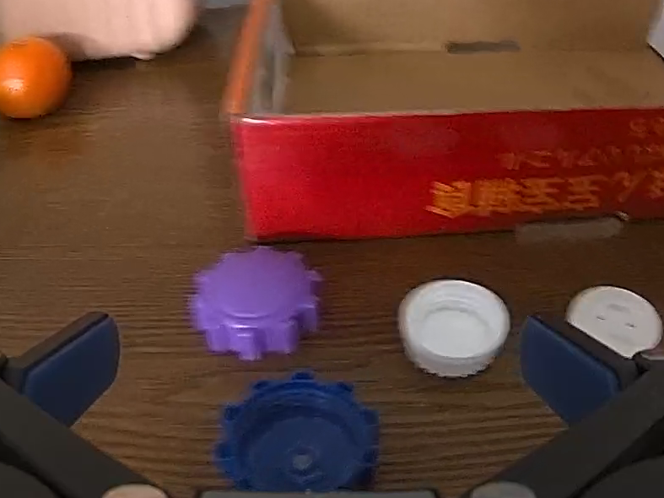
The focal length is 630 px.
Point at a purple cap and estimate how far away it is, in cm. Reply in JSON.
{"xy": [256, 307], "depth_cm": 25.0}
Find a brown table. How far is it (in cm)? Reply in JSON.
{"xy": [123, 174], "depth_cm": 36.6}
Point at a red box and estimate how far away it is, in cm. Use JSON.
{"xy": [493, 174], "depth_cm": 28.2}
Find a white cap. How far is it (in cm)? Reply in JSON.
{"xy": [453, 328], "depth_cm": 23.8}
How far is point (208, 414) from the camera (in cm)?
22.6
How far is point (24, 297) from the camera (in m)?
0.281
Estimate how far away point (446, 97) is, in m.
0.425
